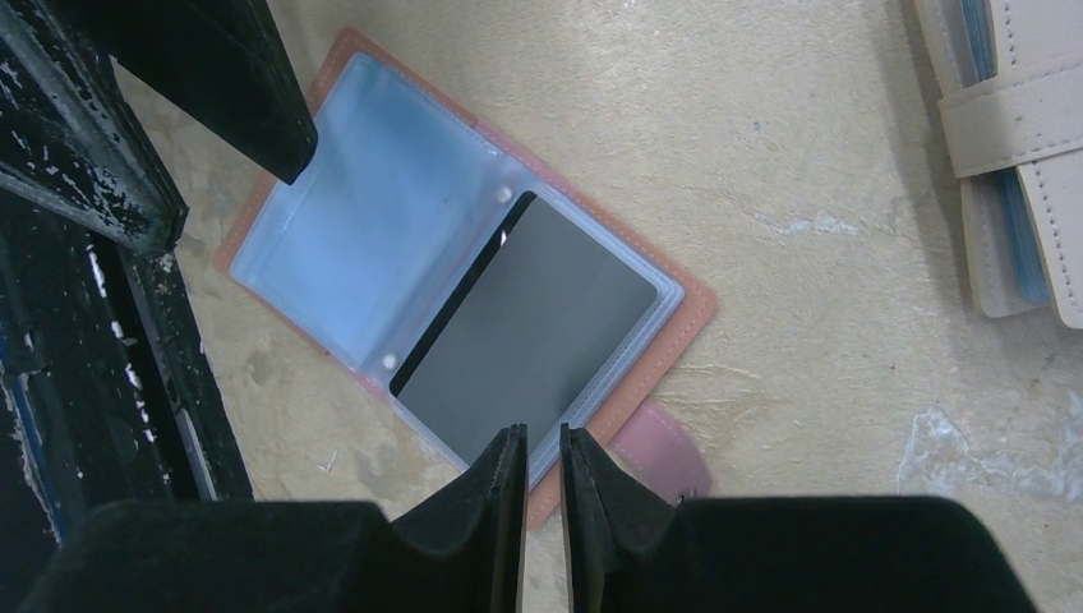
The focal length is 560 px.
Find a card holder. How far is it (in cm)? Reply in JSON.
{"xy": [355, 245], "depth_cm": 19.6}
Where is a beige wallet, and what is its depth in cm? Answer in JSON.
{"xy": [1013, 115], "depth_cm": 12.8}
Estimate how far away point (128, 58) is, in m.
0.140
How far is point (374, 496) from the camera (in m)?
0.214
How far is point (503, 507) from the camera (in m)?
0.087
